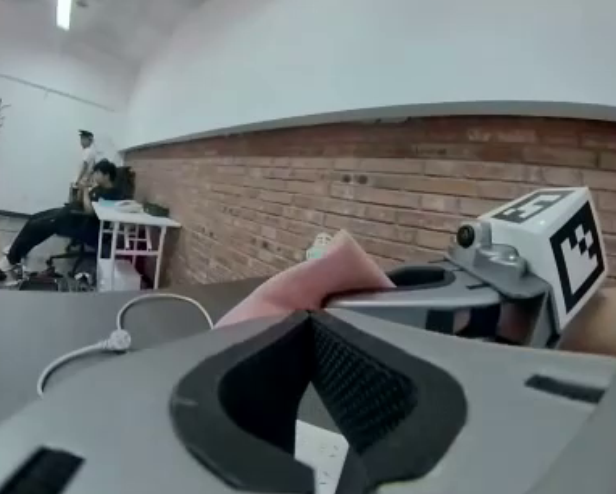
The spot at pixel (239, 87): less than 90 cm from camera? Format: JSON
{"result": false}
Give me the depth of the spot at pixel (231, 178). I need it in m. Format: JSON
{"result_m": 1.447}
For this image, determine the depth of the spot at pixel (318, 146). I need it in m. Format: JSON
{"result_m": 1.032}
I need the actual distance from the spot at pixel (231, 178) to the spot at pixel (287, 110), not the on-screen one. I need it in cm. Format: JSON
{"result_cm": 65.1}
